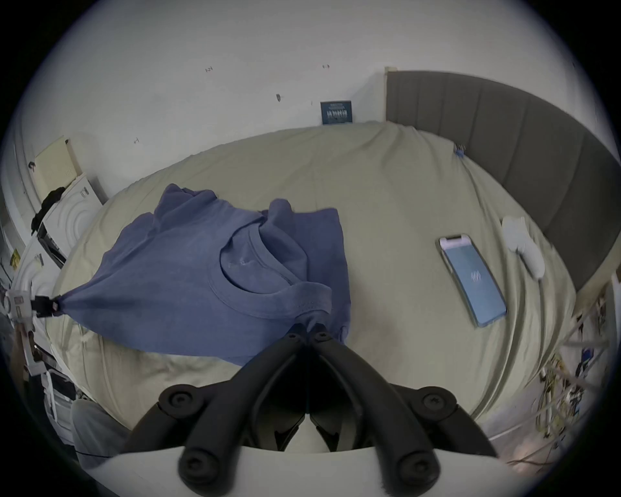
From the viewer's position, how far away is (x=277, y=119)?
864mm

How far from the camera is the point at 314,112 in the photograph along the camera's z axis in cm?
85.1

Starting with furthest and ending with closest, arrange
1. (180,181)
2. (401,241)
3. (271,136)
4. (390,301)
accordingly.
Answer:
1. (271,136)
2. (180,181)
3. (401,241)
4. (390,301)

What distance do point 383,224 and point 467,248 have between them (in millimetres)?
139

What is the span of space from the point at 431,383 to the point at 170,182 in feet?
2.835

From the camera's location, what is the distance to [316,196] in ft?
1.027

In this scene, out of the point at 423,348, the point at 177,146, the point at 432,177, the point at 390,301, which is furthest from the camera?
the point at 177,146

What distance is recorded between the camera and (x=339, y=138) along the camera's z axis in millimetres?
527

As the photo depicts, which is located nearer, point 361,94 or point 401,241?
point 401,241

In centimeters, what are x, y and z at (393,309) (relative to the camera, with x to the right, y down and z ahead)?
(8.9, 6.6, 18.0)

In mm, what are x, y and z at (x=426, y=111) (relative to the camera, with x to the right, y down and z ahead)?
(448, -534, 487)

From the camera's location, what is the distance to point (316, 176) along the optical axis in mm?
360

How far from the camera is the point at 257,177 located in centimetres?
39.4

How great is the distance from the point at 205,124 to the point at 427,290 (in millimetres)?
1242

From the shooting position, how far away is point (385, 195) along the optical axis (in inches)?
11.73

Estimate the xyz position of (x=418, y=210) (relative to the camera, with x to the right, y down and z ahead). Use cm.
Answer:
(17.9, -6.4, 26.8)

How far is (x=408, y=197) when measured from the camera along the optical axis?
0.289m

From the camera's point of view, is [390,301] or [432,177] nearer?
[390,301]

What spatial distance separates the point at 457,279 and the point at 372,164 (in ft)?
0.980

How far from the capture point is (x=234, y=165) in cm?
48.6

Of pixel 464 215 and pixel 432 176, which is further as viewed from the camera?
pixel 432 176

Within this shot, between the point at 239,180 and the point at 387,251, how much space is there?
366mm

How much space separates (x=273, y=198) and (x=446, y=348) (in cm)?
34.5
